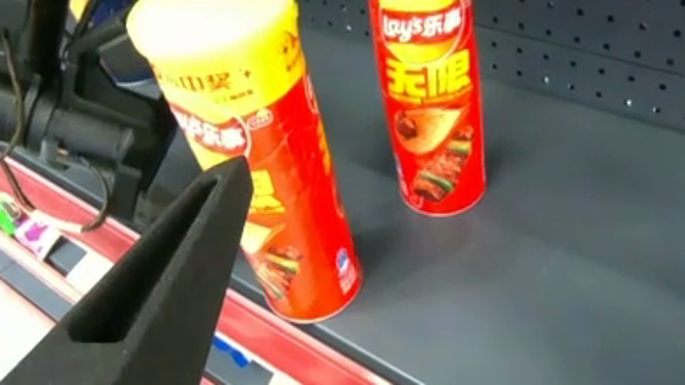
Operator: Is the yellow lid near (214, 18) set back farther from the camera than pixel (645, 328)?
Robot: no
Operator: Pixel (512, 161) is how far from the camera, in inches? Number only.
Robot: 17.4
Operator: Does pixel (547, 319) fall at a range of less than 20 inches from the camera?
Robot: yes
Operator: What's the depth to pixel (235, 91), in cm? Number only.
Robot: 23.7
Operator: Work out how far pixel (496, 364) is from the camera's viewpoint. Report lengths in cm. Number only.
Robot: 32.4
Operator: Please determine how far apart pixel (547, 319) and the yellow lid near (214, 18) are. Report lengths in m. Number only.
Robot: 0.251
